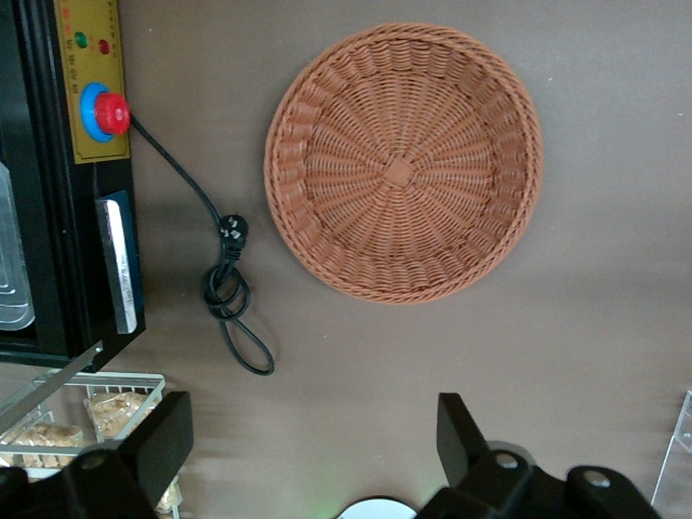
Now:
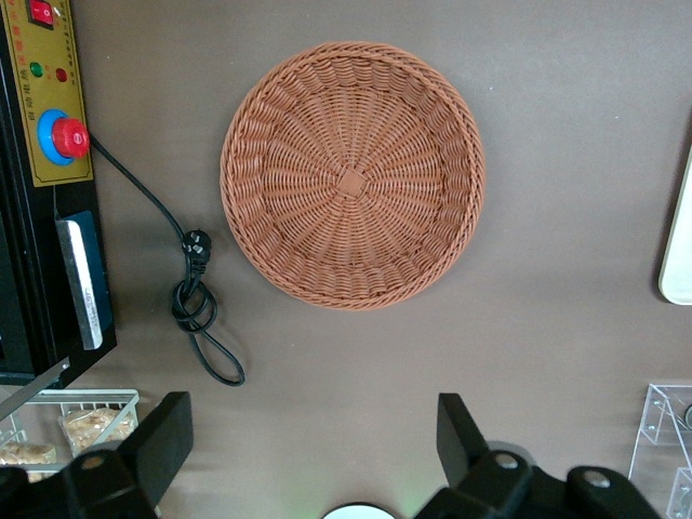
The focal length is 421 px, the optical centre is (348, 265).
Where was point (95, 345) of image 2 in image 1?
[129, 329]
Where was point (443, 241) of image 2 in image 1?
[491, 237]
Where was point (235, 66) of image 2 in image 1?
[283, 45]
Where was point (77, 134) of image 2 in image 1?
[119, 110]
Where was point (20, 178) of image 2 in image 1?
[62, 154]
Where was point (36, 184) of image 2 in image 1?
[77, 161]
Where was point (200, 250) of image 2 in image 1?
[238, 235]
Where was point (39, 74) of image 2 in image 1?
[83, 44]
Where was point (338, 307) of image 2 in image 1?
[379, 300]
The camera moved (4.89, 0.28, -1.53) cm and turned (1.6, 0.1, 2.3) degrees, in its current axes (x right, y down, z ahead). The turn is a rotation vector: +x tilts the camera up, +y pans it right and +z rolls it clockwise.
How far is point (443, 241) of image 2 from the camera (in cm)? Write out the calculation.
Same point in image 1: (491, 237)
Lens distortion: small
Without the rotation = (491, 237) rotated by (-1.6, -0.1, -2.3) degrees = (489, 243)
Disparity in x = 489 - 443 = 46 px
Pixels from centre = 489 - 348 = 141 px
Depth = (focal length * move right - pixels from centre * move ahead) / disparity = (421 * 4.89 - 141 * (-1.53)) / 46 = (2058.69 - (-215.73)) / 46 = 2274.42 / 46 = 49.4 cm
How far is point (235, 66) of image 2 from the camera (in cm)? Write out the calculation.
Same point in image 1: (283, 45)
Lens distortion: small
Without the rotation = (283, 45) rotated by (-1.6, -0.1, -2.3) degrees = (275, 62)
Disparity in x = 275 - 235 = 40 px
Pixels from centre = 275 - 348 = -73 px
Depth = (focal length * move right - pixels from centre * move ahead) / disparity = (421 * 4.89 - (-73) * (-1.53)) / 40 = (2058.69 - 111.69) / 40 = 1947 / 40 = 48.7 cm
